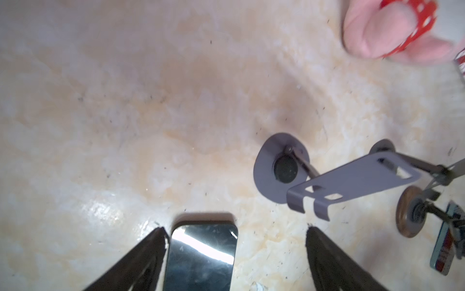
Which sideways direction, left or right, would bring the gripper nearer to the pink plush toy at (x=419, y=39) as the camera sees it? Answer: Right
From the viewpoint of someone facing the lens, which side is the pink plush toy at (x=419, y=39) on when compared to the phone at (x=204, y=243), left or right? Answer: Left
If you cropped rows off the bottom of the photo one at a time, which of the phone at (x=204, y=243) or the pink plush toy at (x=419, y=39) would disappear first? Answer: The phone
